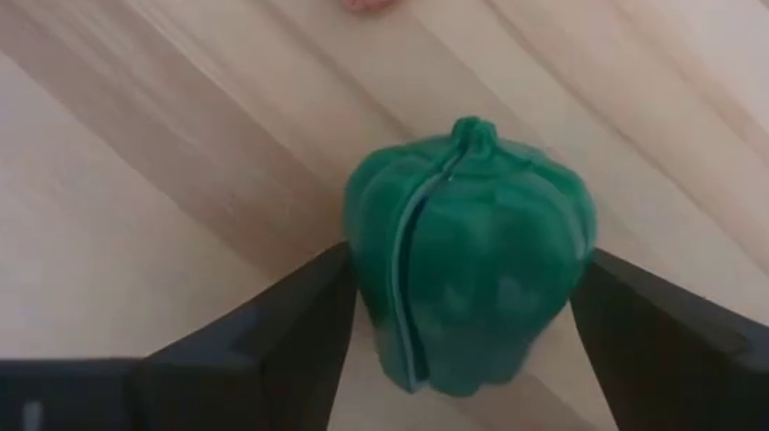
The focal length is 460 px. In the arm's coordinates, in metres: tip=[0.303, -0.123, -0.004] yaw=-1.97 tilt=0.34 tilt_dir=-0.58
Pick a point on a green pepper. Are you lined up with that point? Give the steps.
Green pepper: pixel (466, 273)
Going straight down, the gripper lands at: (469, 255)
Error right in the picture ≈ -0.005 m
Error up in the picture ≈ 0.002 m
Picture right, in the arm's axes = (cos(yaw), sin(yaw)) = (cos(-1.97), sin(-1.97)) = (-0.389, -0.921)
Picture up, in the arm's axes = (-sin(yaw), cos(yaw)) = (0.921, -0.389)
Move = error right × picture right + error up × picture up = -0.005 × (-0.389, -0.921) + 0.002 × (0.921, -0.389) = (0.004, 0.004) m
Goal = tip + move = (0.303, -0.123) + (0.004, 0.004) = (0.307, -0.119) m
Length of the move = √(0.004² + 0.004²) = 0.006 m
Lined up (within 0.02 m)? 0.006 < 0.02, so yes
